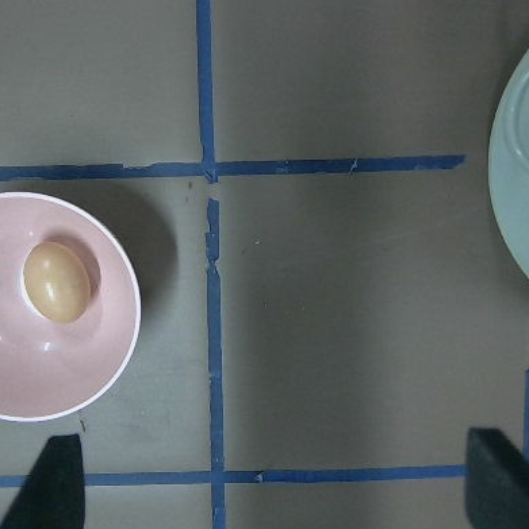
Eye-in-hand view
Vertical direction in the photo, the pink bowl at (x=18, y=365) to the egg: up.
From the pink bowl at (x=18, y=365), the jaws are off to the right as seen in the photo.
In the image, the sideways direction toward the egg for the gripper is left.
